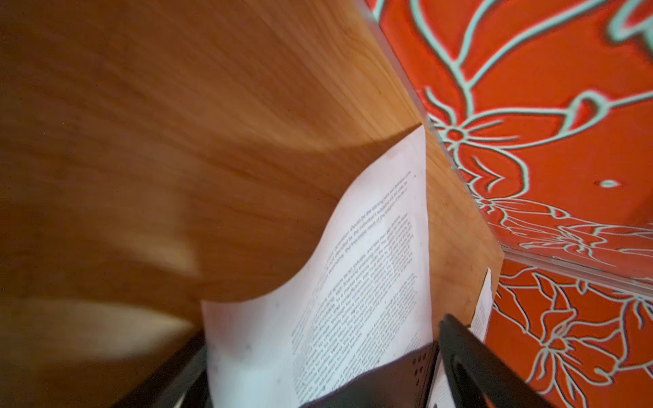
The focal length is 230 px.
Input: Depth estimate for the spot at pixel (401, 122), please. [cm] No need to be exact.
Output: Around 18 centimetres.
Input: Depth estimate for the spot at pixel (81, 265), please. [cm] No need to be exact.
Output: Around 6 centimetres.
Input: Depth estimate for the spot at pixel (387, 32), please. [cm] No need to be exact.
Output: Around 17 centimetres.
